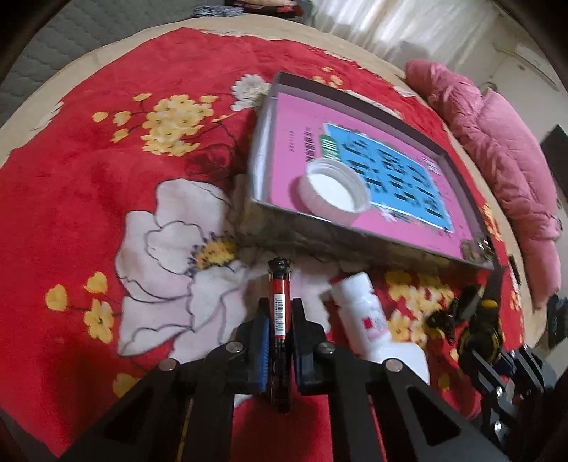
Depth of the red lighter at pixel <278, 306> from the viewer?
Around 10.2 centimeters.

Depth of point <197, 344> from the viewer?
Around 9.1 centimeters.

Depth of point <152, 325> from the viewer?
Around 8.5 centimeters.

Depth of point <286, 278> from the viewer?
Around 11.0 centimeters.

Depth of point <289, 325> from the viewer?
Around 10.0 centimeters.

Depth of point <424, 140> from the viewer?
Around 26.3 centimeters.

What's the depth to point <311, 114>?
Around 21.5 centimeters.

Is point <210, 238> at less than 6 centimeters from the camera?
No.

